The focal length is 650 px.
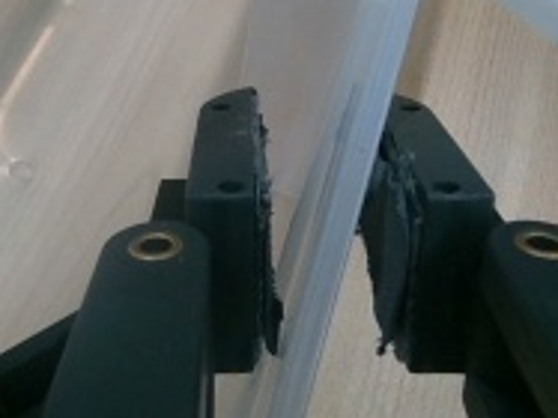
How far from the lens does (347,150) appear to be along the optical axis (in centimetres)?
8.8

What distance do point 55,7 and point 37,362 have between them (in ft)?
0.503

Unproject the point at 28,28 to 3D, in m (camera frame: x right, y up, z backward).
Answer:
(-0.076, 0.055, -0.190)

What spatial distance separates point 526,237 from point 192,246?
0.128 feet

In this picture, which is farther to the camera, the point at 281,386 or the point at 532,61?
the point at 532,61

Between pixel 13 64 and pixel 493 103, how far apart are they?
146 mm

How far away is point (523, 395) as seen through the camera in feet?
0.242

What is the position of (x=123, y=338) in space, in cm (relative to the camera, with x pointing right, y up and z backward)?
(-1.5, -1.2, -6.2)

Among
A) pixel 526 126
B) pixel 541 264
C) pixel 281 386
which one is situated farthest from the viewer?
pixel 526 126

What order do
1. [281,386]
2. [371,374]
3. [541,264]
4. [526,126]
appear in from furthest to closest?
[526,126] > [371,374] > [281,386] > [541,264]

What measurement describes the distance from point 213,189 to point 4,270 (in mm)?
107

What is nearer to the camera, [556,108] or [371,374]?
[371,374]

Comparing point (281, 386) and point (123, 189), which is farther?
point (123, 189)

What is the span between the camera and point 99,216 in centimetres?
17.4

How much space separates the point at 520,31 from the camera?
212 millimetres

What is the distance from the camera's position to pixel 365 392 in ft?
0.555

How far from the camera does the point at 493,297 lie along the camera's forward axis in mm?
73

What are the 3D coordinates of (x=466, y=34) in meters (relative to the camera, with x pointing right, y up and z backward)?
(0.061, 0.057, -0.209)

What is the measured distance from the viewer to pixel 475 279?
0.271 ft

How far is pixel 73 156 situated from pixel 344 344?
0.090m

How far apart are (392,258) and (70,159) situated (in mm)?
118

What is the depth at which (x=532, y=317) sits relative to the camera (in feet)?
0.211

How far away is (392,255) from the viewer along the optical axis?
3.48 inches
